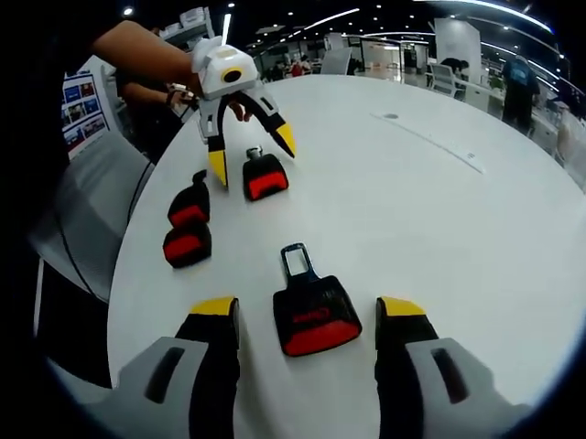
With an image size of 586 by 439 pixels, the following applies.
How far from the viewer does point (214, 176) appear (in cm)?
30.8

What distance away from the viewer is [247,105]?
23.9cm

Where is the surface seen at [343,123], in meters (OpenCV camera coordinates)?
(0.101, -0.209, 0.392)

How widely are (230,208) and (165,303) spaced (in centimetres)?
14.2

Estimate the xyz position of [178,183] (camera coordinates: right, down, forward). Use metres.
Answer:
(-0.239, -0.065, 0.328)

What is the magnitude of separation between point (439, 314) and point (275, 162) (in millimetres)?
234

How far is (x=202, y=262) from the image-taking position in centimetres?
18.1

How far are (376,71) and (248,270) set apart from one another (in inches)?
246.55

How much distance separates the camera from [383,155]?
10.68 inches

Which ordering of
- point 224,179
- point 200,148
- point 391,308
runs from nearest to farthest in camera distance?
point 391,308 → point 224,179 → point 200,148

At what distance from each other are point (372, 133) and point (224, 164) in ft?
0.905

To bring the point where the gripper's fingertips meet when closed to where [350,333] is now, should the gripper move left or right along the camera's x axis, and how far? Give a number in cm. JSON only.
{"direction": "right", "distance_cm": 2.6}

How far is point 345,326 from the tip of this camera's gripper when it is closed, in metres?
0.037

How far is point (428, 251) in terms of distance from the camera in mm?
146

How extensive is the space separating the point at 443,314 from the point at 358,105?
55.7 cm

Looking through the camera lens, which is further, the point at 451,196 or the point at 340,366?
the point at 451,196

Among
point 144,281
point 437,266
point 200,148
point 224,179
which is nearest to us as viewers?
point 437,266

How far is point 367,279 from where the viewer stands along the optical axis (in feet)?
0.468

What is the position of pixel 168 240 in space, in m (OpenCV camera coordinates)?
(-0.132, 0.025, 0.165)

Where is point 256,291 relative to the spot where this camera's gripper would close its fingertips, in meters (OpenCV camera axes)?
(-0.039, 0.001, 0.026)

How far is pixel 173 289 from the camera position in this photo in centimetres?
16.1

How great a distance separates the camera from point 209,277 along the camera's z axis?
0.167 metres

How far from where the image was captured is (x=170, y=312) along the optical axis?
14.2 cm

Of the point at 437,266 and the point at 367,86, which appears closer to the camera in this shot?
the point at 437,266

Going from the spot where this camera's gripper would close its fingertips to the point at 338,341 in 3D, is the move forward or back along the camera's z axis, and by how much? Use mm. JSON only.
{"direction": "back", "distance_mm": 32}

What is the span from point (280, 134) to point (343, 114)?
0.892 feet
